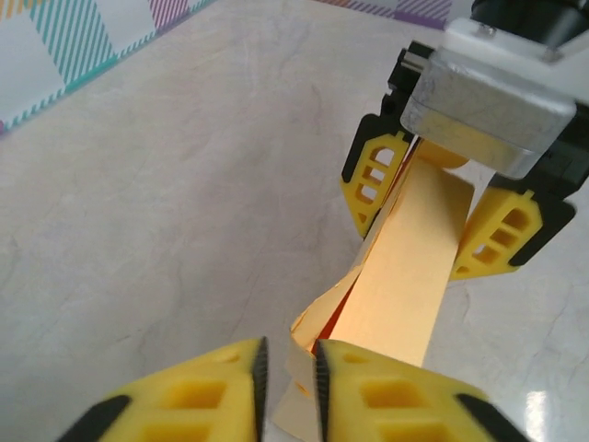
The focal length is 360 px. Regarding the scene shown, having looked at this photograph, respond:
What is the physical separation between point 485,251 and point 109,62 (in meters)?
0.514

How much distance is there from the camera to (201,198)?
0.331m

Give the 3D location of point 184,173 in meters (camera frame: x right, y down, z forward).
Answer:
(-0.101, -0.047, 0.349)

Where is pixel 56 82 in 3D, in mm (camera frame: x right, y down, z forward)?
(-284, -171, 437)

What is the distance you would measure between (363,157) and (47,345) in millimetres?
243

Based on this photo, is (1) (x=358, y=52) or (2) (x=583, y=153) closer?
(2) (x=583, y=153)

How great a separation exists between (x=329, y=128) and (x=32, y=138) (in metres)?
0.316

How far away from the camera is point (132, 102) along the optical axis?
41.9 cm

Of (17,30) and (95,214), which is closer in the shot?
(95,214)

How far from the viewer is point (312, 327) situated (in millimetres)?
148

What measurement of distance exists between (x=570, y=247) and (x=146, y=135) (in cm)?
41.8

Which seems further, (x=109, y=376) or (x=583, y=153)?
(x=109, y=376)

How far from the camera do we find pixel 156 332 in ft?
0.831

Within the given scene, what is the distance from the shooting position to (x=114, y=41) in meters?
0.490

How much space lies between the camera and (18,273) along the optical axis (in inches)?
10.96

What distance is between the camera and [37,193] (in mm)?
329

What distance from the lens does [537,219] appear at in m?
0.161

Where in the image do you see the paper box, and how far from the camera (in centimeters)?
(405,276), 17.1 centimeters
